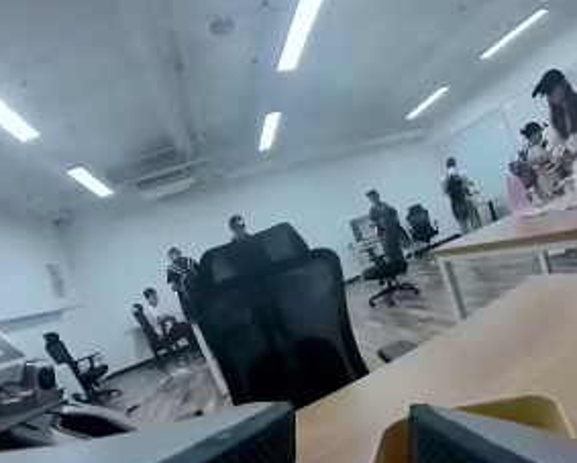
1. I need to know: is the point at 380,374 nearer the camera than the point at 506,47 is?
yep
2. The point at 131,366 is less than 3.2 m from camera, true?
nope
3. I want to know how far the point at 268,66 is from the camera.
about 4.04 m
4. Give the depth of the point at 272,94 relative to the camera.
about 4.72 m
5. Depth estimate for the point at 111,27, please.
about 2.48 m
6. 7 m: is the point at 361,262 farther than that from the camera?
nope
